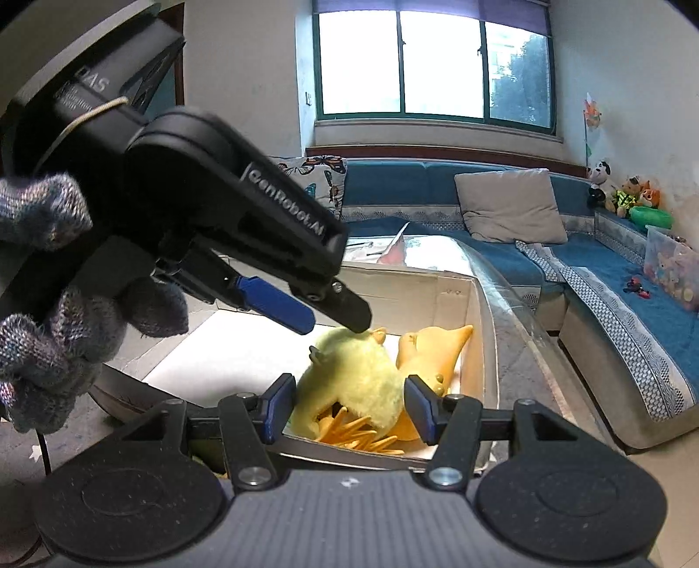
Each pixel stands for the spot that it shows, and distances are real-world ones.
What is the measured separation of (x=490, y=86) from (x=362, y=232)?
1.880 metres

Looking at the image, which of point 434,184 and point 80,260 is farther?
point 434,184

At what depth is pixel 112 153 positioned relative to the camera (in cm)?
7.1

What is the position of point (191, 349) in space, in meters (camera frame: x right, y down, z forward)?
(-0.156, 0.046, 0.299)

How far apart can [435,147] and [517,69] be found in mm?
1309

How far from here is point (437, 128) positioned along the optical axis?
7.049ft

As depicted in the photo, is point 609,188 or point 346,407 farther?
point 609,188

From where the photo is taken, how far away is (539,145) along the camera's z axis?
2088 millimetres

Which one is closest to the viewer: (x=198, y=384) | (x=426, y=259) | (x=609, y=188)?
(x=198, y=384)

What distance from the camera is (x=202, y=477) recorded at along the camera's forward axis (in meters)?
0.052

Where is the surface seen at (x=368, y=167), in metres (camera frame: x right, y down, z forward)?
(0.119, -0.770, 1.721)

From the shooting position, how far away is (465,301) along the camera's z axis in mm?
270

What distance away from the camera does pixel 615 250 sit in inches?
54.28

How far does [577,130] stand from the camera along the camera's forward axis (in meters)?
1.793

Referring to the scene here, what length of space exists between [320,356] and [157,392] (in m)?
0.092

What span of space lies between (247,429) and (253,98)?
2166 millimetres

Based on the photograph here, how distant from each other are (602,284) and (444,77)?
2066 mm

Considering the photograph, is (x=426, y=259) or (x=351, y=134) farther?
(x=351, y=134)

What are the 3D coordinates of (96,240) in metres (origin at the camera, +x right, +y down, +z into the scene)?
(-0.087, -0.022, 0.087)

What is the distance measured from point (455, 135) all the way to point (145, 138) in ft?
8.450

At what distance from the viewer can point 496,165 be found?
1.751 meters

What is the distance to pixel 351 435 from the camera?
143mm

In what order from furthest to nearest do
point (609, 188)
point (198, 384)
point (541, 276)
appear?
point (609, 188)
point (541, 276)
point (198, 384)
